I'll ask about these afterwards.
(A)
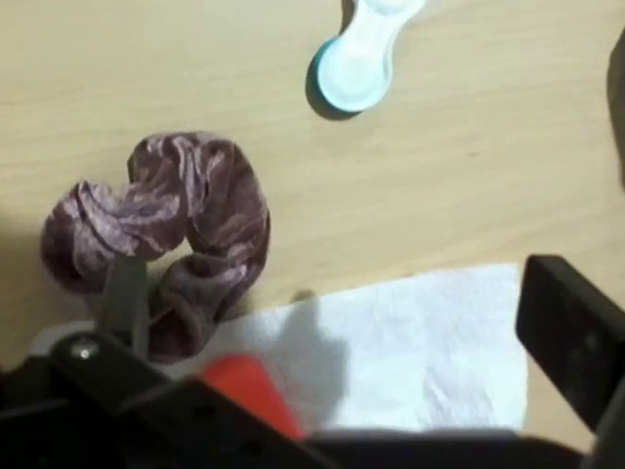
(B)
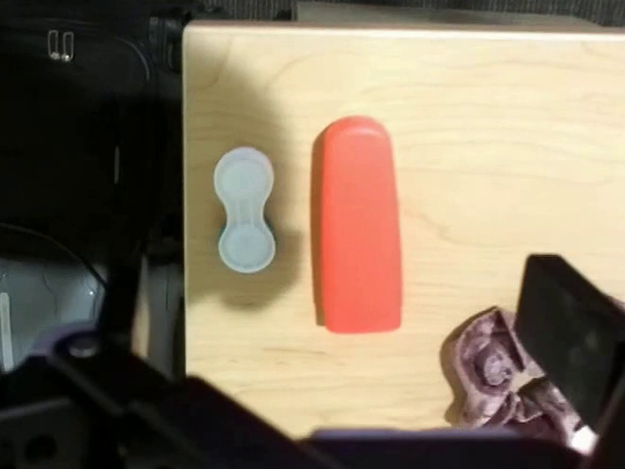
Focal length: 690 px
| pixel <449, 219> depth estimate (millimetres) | 375 |
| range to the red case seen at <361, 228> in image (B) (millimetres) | 351 |
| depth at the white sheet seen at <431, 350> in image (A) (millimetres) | 329 |
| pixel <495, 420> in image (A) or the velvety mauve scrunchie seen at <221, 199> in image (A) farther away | pixel <495, 420> in image (A) |
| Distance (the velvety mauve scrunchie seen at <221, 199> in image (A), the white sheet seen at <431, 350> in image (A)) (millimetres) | 124 |
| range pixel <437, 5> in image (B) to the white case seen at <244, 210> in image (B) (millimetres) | 835 |
